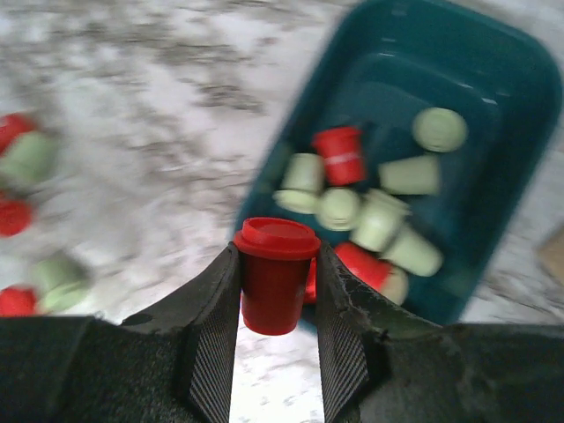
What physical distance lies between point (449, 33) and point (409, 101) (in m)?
0.057

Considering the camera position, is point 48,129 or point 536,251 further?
point 48,129

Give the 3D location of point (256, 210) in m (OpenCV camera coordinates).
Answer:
(-0.020, -0.002, 0.262)

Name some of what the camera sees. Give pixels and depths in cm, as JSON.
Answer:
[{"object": "teal storage basket", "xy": [458, 70], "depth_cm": 28.1}, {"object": "red capsule", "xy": [276, 282], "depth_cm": 13.1}]

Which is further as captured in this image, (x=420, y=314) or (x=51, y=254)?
(x=51, y=254)

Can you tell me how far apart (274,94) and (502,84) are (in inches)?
7.27

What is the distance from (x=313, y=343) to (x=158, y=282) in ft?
0.487

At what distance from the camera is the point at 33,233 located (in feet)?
1.087

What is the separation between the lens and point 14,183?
337 millimetres

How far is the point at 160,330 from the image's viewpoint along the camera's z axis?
2.48 inches

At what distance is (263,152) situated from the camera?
0.310 meters

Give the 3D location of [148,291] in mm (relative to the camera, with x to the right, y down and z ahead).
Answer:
(-123, 71, 314)

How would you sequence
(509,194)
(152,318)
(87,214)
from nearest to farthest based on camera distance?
(152,318)
(509,194)
(87,214)

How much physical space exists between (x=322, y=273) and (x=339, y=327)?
0.111ft

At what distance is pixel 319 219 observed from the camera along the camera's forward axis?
295 mm

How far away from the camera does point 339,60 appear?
27.2 cm

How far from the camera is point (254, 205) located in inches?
9.97

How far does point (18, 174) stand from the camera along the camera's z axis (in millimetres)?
304
